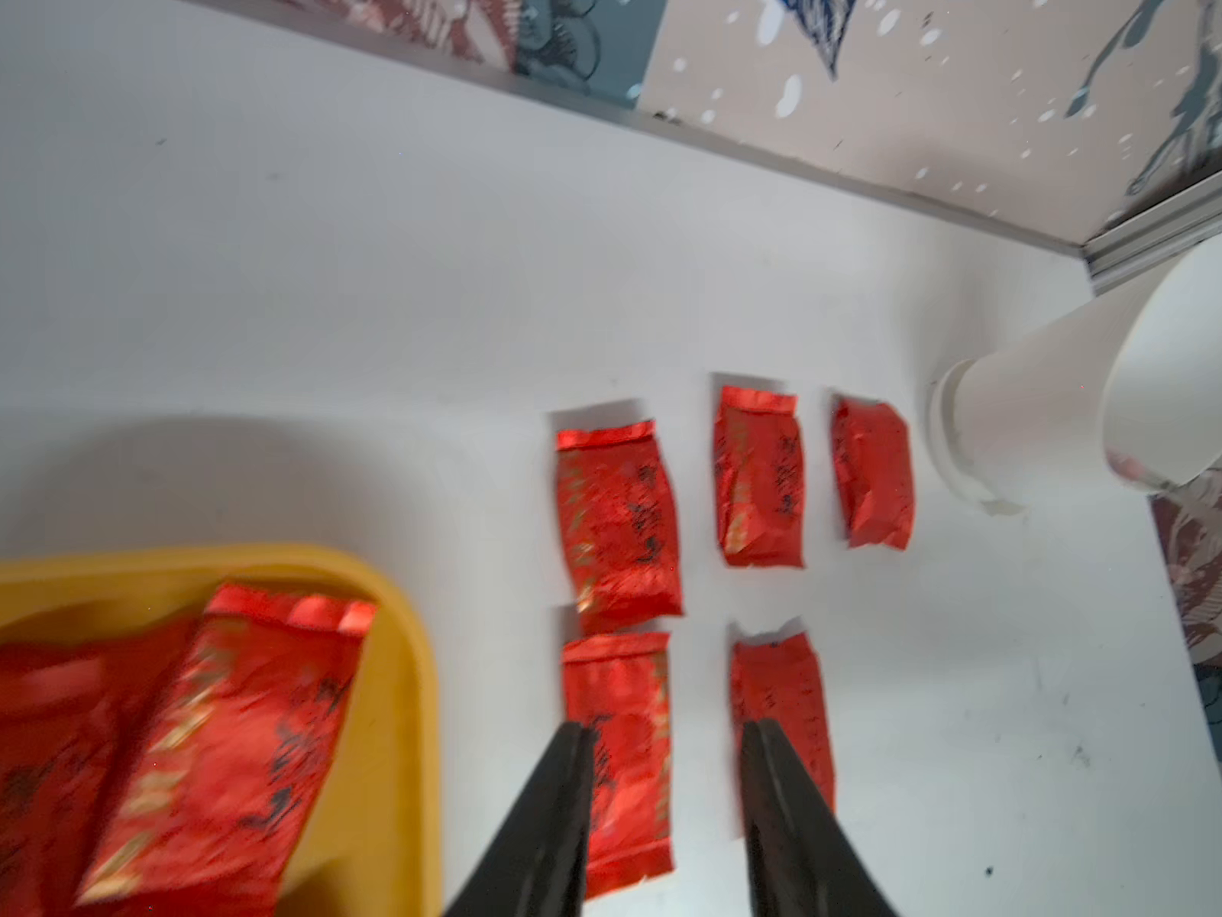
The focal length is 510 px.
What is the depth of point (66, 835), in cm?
14.9
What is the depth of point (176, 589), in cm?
17.8
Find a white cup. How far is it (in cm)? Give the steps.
Position in the image: (1058, 396)
Opposite edges: (1086, 303), (1176, 484)
Span in the image = √((1176 − 1086)² + (484 − 303)²) = 202 px
True span ≈ 12.4 cm
Distance from the camera = focal length × true span ÷ span in the image = 510 × 12.4 ÷ 202 = 31.3 cm
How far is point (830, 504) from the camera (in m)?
0.345
